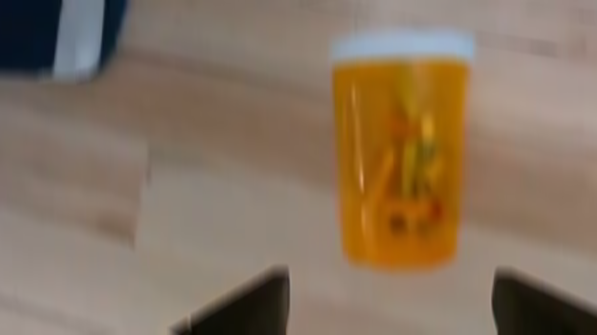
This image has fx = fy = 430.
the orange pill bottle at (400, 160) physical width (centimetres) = 4.4
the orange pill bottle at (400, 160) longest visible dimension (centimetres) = 8.2
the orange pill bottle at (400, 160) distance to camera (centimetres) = 14.1
